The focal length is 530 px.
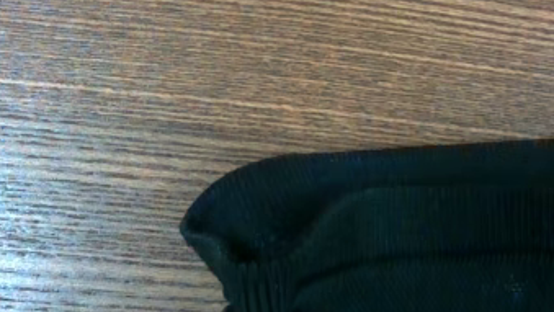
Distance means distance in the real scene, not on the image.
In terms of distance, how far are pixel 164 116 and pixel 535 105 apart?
0.272ft

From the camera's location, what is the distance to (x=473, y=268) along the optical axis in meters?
0.112

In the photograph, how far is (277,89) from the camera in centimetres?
11.4

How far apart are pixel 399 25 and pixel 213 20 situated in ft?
0.138

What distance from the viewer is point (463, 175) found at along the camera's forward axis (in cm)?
11.5

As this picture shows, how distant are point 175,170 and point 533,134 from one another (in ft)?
0.260

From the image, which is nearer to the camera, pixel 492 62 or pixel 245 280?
pixel 245 280

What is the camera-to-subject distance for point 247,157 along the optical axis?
0.361 feet

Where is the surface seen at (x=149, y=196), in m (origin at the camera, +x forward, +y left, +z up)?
(0.106, 0.025, -0.008)

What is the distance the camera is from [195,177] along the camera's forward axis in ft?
0.354

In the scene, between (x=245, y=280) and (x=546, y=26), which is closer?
(x=245, y=280)

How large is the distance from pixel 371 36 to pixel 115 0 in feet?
0.187

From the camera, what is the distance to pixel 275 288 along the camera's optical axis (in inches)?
4.00

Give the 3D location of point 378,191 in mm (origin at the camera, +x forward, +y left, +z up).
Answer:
(112, -21, -8)

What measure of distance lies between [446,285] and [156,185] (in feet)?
0.207

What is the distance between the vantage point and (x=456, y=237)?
11.3cm

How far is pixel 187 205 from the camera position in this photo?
10.6cm

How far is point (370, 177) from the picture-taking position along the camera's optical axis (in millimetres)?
112

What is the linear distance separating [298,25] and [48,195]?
0.208ft

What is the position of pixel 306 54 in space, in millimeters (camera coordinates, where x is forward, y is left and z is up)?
(116, -6, 22)
